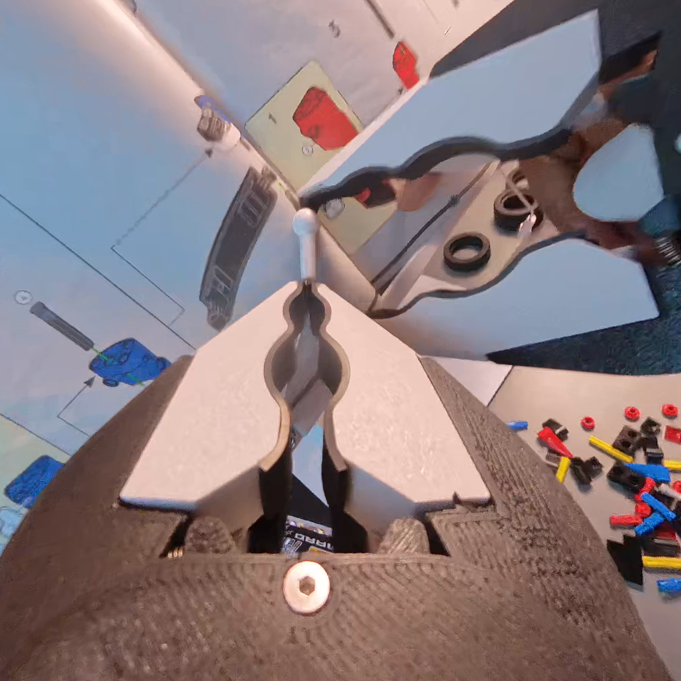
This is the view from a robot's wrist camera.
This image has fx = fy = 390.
Let me know the depth of the point at (134, 192).
roughly 11.4 centimeters
Could you tell me how far apart the point at (648, 205) and the point at (207, 446) really are?
roughly 11.9 centimeters
How far is the point at (299, 192) from where the picture was taken?
roughly 14.8 centimeters
I need to know which is nearer the camera, the point at (207, 446) or the point at (614, 130).
the point at (207, 446)
Please tell me the depth of the point at (648, 205) as seen from the camera.
roughly 10.2 centimeters
